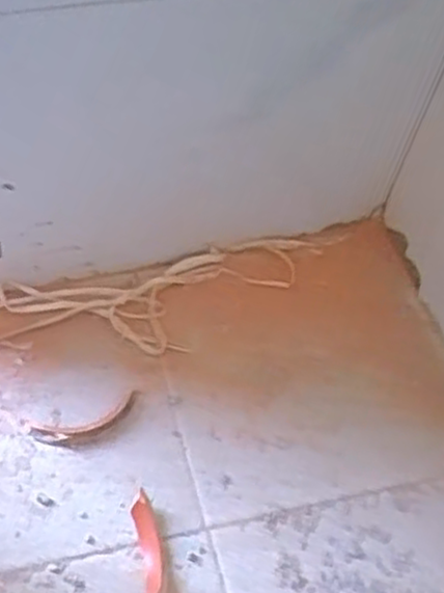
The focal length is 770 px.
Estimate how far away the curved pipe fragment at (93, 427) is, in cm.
60.6
